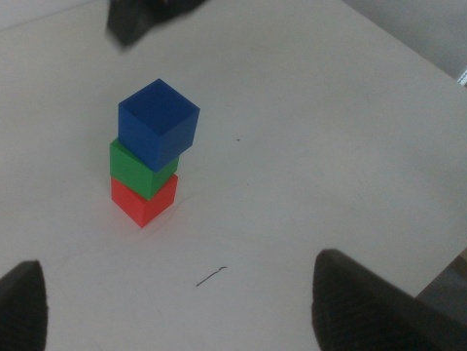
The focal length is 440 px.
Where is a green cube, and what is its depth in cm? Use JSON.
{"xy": [144, 180], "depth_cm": 42.1}
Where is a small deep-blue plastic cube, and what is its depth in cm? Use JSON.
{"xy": [157, 123], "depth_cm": 37.3}
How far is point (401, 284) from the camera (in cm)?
46.7
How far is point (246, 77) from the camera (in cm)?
64.2
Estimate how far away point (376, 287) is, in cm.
9.3
